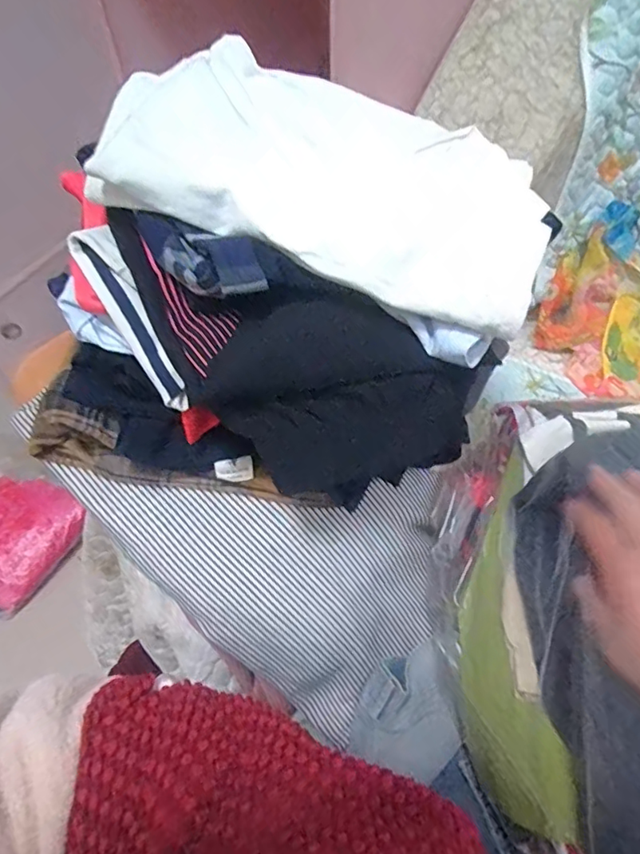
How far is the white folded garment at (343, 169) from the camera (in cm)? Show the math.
Edges: (114, 100), (540, 260)
True size ≈ 29.1 cm
Size in pixels = √((540 - 114)² + (260 - 100)²) = 455 px
Focal length ≈ 550 px
Distance = focal length · true size / size in pixels = 550 · 29.1 / 455 = 35.2 cm
